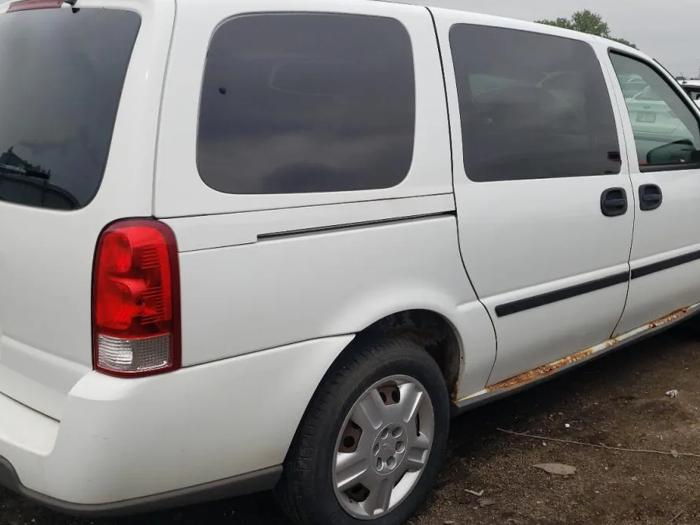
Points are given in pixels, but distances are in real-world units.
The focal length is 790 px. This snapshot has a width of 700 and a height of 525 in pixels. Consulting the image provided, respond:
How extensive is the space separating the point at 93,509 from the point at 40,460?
0.19 m

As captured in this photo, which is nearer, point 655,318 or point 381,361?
point 381,361

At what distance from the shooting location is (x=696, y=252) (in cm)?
409

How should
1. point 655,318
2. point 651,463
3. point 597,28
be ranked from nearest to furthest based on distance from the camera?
point 651,463 < point 655,318 < point 597,28

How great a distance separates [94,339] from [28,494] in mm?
482

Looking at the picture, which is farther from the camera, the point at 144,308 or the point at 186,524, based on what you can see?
the point at 186,524

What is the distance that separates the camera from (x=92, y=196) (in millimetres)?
2035

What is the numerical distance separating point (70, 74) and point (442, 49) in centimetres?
126

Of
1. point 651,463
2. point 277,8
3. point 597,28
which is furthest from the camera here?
point 597,28

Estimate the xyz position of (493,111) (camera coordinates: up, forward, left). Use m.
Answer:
(0.57, 2.95, -0.54)

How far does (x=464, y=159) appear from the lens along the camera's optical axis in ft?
9.13

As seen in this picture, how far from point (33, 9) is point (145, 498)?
1563 mm

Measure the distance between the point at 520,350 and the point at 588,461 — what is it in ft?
2.06

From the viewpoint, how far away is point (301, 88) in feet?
7.80

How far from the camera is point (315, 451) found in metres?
2.39

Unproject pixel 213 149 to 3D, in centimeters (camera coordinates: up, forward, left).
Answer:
(30, 213, 37)

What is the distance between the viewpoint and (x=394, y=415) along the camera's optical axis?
2638mm

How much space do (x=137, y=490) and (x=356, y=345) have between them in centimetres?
80

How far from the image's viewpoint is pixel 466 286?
9.17 ft

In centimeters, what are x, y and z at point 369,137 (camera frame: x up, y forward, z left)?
(40, 251, -6)

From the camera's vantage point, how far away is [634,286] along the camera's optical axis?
3.65m

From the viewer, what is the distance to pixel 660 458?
336 cm

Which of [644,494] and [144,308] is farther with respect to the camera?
[644,494]
